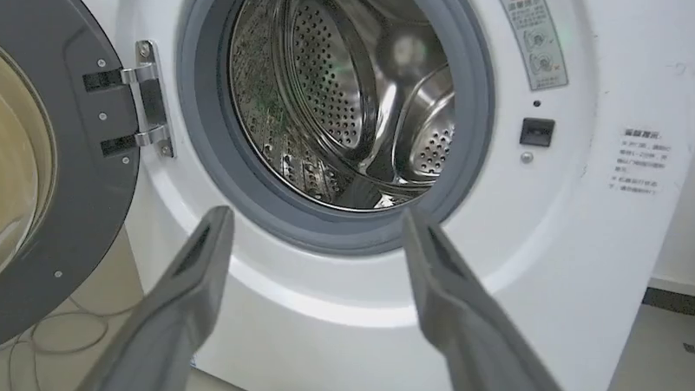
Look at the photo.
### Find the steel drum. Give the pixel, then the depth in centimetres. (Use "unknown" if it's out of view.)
(x=355, y=85), 78.3 cm

